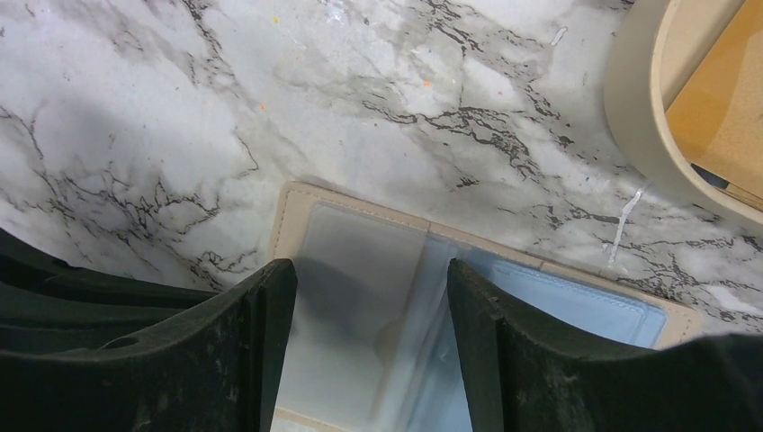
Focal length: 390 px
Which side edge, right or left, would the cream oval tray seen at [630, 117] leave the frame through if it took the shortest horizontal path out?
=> Right.
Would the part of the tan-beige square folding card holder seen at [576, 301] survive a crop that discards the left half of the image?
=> Yes.
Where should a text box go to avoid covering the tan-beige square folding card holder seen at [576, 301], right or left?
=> Left.
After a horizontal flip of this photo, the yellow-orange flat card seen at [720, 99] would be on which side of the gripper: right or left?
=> Left.
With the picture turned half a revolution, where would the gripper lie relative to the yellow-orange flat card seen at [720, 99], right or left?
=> Right.
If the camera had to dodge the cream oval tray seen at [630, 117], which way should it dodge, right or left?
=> Left.
